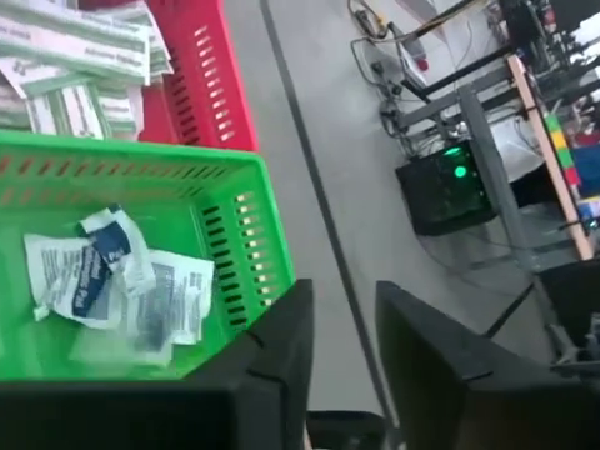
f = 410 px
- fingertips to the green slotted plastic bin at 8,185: 0.144 meters.
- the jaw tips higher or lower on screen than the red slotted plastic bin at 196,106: Lower.
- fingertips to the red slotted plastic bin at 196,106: 0.193 meters.
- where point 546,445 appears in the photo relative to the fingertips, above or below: Below.
